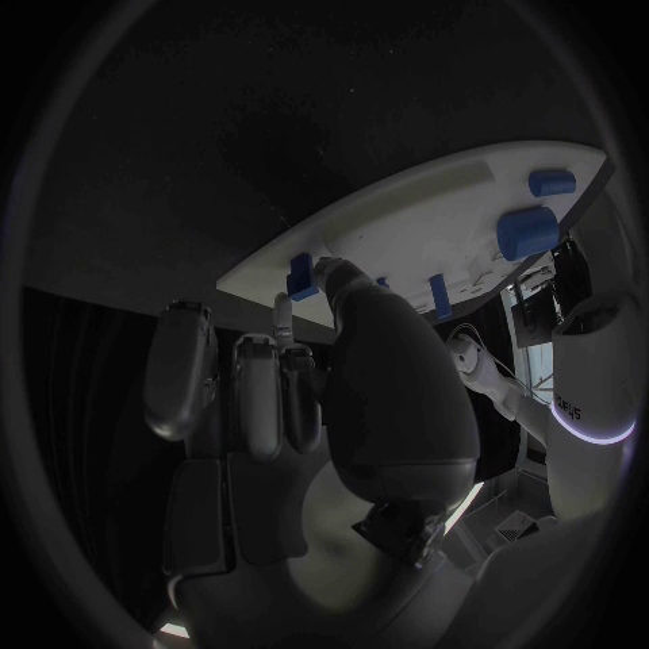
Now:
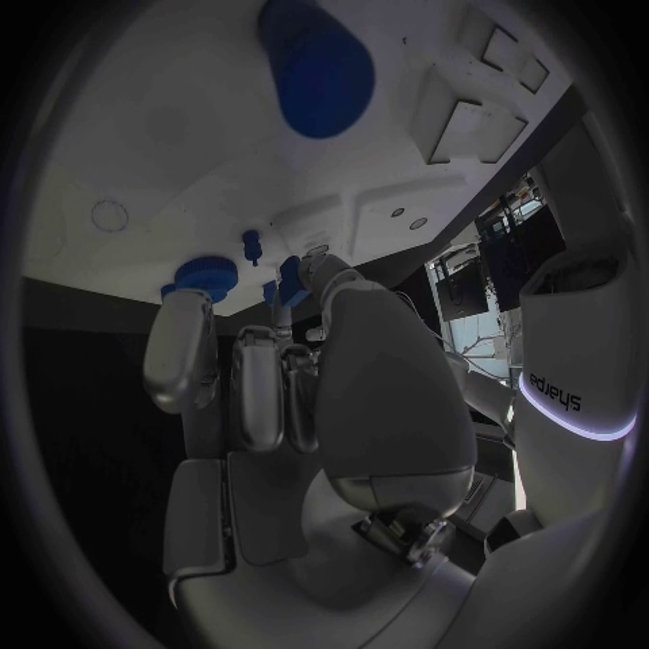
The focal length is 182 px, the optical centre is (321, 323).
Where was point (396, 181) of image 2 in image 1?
[462, 279]
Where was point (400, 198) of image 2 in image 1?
[464, 286]
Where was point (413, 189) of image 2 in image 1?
[470, 282]
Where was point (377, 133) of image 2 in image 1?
[453, 272]
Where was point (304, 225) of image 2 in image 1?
[419, 300]
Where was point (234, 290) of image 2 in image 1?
hidden
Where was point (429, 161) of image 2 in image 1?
[473, 284]
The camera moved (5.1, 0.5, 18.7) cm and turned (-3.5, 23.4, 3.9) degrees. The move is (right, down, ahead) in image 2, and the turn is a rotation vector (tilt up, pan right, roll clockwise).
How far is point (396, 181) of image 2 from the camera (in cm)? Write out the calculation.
Match in image 1: (462, 279)
Lens distortion: too large to triangulate
Depth ~ 12.1 cm
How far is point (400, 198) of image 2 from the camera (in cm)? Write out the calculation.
Match in image 1: (464, 286)
Lens distortion: too large to triangulate
Depth ~ 13.0 cm
